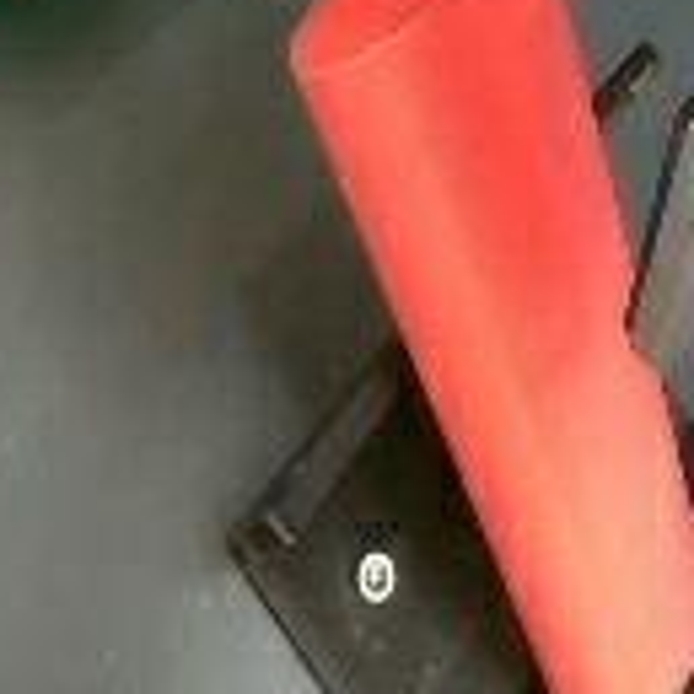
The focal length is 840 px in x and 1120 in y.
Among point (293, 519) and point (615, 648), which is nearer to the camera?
point (293, 519)

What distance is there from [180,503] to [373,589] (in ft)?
0.17

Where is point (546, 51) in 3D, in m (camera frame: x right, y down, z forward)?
(0.033, -0.037, 0.135)

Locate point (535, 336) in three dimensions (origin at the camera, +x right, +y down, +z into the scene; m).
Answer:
(0.034, -0.002, 0.151)

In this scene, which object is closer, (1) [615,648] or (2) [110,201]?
(1) [615,648]

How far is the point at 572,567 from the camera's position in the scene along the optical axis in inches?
7.05

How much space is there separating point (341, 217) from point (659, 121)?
0.12 metres

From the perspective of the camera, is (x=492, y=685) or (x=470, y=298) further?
(x=492, y=685)

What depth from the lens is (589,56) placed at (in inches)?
10.80

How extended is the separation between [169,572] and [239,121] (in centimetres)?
9.5

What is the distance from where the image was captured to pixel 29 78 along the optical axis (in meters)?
0.23

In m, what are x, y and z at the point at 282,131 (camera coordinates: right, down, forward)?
(-0.018, -0.047, 0.244)

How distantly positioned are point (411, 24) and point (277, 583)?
0.13 metres

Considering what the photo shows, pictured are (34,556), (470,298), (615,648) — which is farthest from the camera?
(34,556)

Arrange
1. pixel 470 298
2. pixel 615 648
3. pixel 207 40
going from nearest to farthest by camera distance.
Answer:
1. pixel 470 298
2. pixel 615 648
3. pixel 207 40

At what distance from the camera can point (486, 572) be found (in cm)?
23.0

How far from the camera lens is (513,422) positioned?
0.524 ft

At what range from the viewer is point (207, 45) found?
24.3 cm

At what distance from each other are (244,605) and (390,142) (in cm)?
12.0

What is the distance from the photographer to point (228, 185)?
23.8 cm

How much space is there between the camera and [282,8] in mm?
251

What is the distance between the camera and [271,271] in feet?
0.78

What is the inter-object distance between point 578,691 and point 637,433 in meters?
0.05
